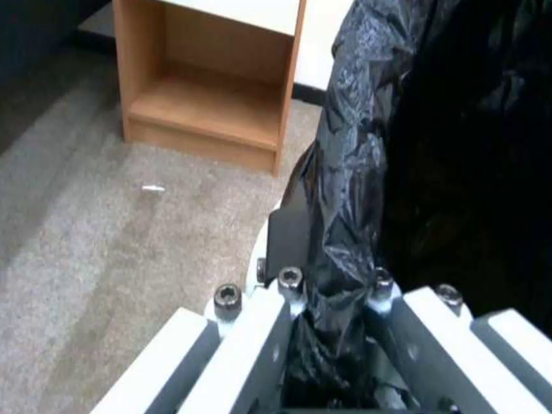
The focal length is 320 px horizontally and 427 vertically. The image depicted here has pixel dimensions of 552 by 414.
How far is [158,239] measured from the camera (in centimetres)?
62.5

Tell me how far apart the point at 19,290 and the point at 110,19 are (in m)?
0.777

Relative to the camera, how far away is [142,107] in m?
0.770

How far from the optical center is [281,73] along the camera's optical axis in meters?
0.989

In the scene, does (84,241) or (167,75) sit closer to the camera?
(84,241)

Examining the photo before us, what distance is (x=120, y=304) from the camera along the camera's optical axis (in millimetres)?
526

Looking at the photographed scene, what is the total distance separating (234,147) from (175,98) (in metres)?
0.191

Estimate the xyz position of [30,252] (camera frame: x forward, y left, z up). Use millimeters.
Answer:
(552, 424, -59)

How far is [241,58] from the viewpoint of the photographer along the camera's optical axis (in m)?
0.974

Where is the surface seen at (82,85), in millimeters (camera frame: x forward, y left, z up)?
(906, 550, 259)

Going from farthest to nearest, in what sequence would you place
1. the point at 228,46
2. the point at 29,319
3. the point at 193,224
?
1. the point at 228,46
2. the point at 193,224
3. the point at 29,319

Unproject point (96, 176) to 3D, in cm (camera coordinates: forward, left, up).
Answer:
(69.8, 39.2, 5.0)

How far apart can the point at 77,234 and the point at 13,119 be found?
0.362m

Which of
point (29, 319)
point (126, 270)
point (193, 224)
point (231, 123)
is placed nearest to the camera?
point (29, 319)

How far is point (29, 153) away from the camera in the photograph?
2.309 feet

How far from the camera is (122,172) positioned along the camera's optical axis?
2.356ft

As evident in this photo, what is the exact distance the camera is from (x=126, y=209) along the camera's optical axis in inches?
25.82

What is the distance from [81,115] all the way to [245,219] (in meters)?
0.491

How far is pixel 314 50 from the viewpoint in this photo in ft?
3.449

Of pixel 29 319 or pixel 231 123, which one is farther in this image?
pixel 231 123

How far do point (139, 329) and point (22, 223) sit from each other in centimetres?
28.9

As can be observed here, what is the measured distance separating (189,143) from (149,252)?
26.8 centimetres
